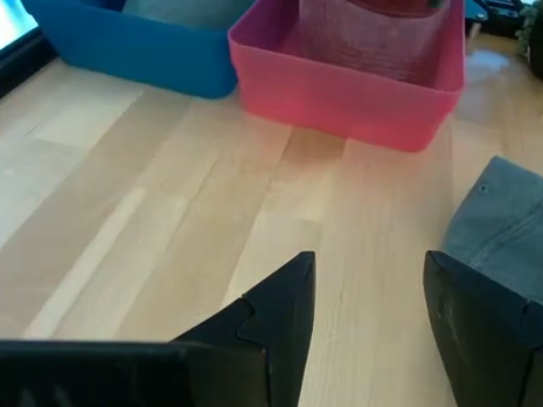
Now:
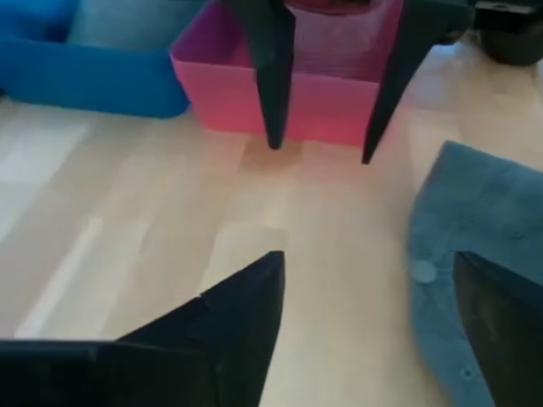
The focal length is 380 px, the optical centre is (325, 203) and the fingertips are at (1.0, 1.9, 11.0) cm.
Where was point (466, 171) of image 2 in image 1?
[512, 188]
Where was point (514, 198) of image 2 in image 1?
out of view
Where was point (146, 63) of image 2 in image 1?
[202, 42]
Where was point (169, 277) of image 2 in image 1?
[205, 257]
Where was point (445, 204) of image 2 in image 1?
[486, 219]
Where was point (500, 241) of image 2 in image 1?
[537, 263]
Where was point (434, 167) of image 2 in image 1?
[479, 181]
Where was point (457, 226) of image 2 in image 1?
[496, 242]
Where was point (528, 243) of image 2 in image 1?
out of view
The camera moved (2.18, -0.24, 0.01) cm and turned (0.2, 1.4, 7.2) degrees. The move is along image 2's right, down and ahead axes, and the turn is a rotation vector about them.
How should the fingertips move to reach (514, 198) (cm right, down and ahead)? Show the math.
In image 1: out of view, so can't triangulate
Estimated depth: about 23.3 cm
Right of the camera = (x - centre x) * depth / focal length = (514 - 325) * 23.3 / 380 = 11.6 cm
Down from the camera = (y - centre y) * depth / focal length = (198 - 203) * 23.3 / 380 = -0.3 cm
Offset = (right, down, depth) - fingertips = (11.6, -0.3, 23.3) - (1.0, 1.9, 11.0) = (10.6, -2.2, 12.3) cm
Between the fingers? no
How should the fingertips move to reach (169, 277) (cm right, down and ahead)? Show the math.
In image 1: (205, 257)
Lens distortion: small
Without the rotation = (205, 257) rotated by (-0.2, -1.4, -7.2) degrees = (203, 274)
Parallax in x = 203 - 169 = 34 px
Pixels from centre = 203 - 325 = -122 px
Depth = (focal length * move right - pixels from centre * move ahead) / parallax = (380 * 2.18 - (-122) * 0.01) / 34 = (828.4 - (-1.22)) / 34 = 829.62 / 34 = 24.4 cm
Right of the camera = (x - centre x) * depth / focal length = (169 - 325) * 24.4 / 380 = -10.0 cm
Down from the camera = (y - centre y) * depth / focal length = (277 - 203) * 24.4 / 380 = 4.8 cm
Offset = (right, down, depth) - fingertips = (-10.0, 4.8, 24.4) - (1.0, 1.9, 11.0) = (-11.0, 2.9, 13.4) cm
Between the fingers? no
